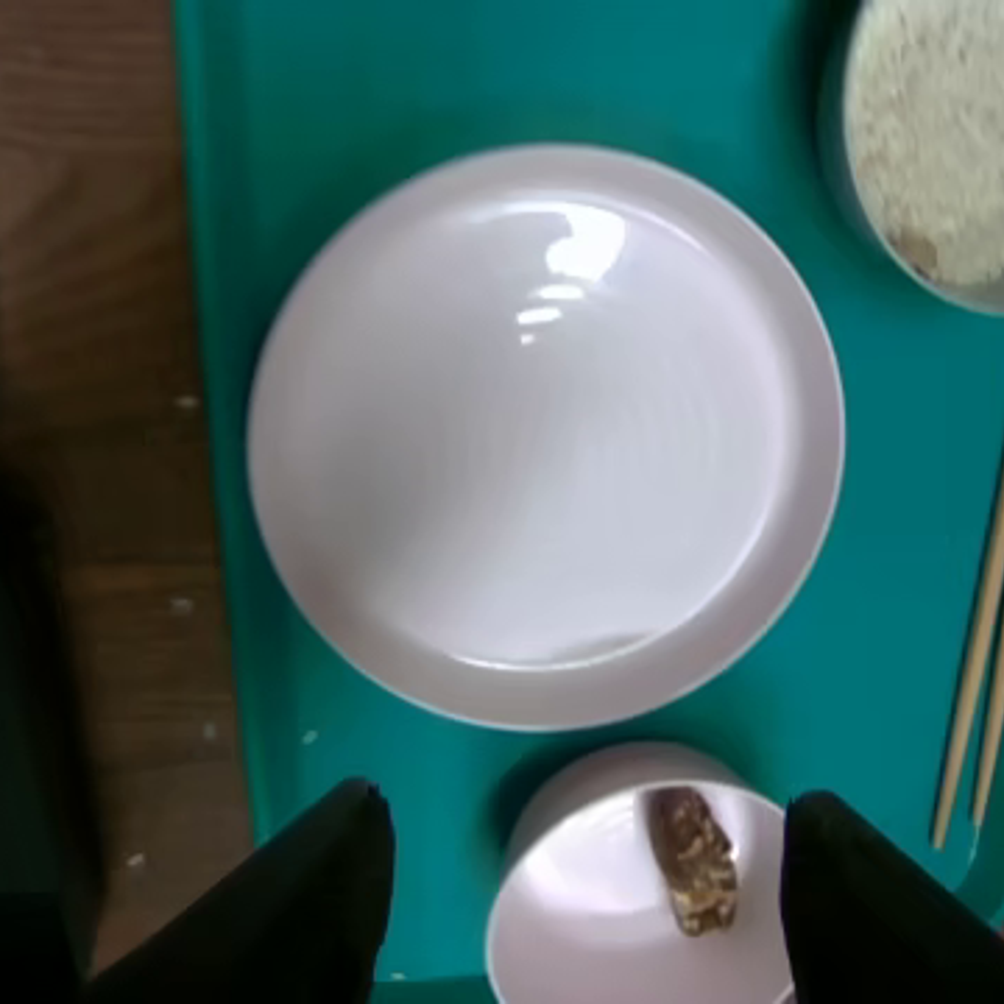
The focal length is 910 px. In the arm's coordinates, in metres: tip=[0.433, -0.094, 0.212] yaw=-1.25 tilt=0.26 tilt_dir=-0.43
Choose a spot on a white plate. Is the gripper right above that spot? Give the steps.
White plate: pixel (548, 416)
Spot straight below the gripper: (472, 442)
Error right in the image ≈ 0.025 m
Error up in the image ≈ 0.008 m
Image right, in the arm's axes = (cos(yaw), sin(yaw)) = (cos(-1.25), sin(-1.25)) = (0.315, -0.949)
Image up, in the arm's axes = (-sin(yaw), cos(yaw)) = (0.949, 0.315)
Move = error right × image right + error up × image up = 0.025 × (0.315, -0.949) + 0.008 × (0.949, 0.315) = (0.015, -0.021) m
Target = tip + move = (0.433, -0.094) + (0.015, -0.021) = (0.448, -0.115) m
Length of the move = √(0.015² + (-0.021)²) = 0.026 m
Lined up (within 0.02 m)? 0.026 ≥ 0.02, so no
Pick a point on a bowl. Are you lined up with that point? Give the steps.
Bowl: pixel (592, 946)
Spot straight below the gripper: (472, 442)
Error right in the image ≈ 0.039 m
Error up in the image ≈ -0.195 m
Image right, in the arm's axes = (cos(yaw), sin(yaw)) = (cos(-1.25), sin(-1.25)) = (0.315, -0.949)
Image up, in the arm's axes = (-sin(yaw), cos(yaw)) = (0.949, 0.315)
Move = error right × image right + error up × image up = 0.039 × (0.315, -0.949) + (-0.195) × (0.949, 0.315) = (-0.173, -0.098) m
Target = tip + move = (0.433, -0.094) + (-0.173, -0.098) = (0.260, -0.192) m
Length of the move = √((-0.173)² + (-0.098)²) = 0.199 m
Lined up (within 0.02 m)? 0.199 ≥ 0.02, so no
